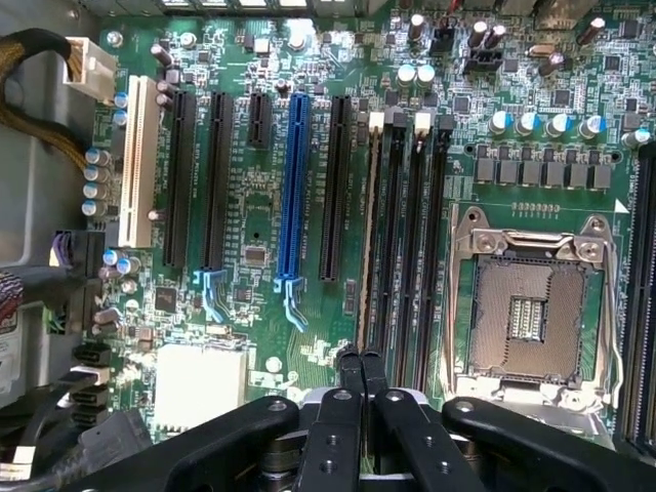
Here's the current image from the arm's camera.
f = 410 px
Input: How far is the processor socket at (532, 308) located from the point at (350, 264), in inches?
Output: 3.5 in
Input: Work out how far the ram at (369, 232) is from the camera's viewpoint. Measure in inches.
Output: 7.8 in
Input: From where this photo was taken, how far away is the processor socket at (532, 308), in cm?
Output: 19.1 cm
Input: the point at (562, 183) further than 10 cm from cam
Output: Yes
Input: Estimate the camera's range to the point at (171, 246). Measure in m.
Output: 0.206 m
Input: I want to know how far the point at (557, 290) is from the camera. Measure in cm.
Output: 18.9 cm
